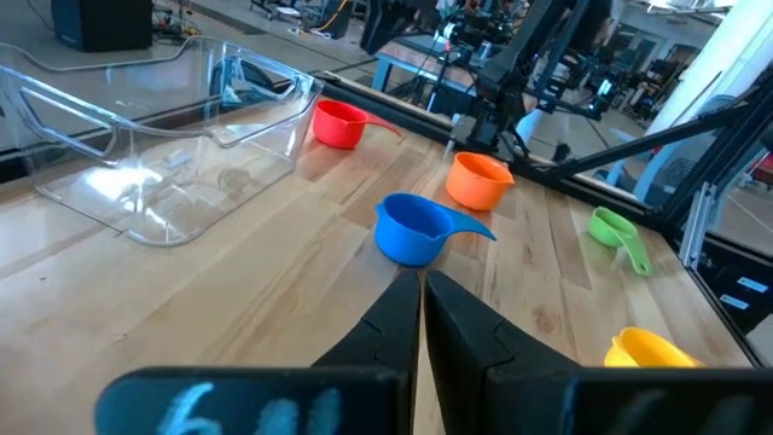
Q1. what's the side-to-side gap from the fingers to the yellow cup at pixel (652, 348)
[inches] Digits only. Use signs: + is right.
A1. 8.9

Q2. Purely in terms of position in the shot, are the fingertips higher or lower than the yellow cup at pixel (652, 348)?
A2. higher

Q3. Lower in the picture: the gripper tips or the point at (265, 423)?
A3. the point at (265, 423)

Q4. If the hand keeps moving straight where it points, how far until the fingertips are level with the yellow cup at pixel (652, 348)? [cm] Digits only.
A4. 19.2

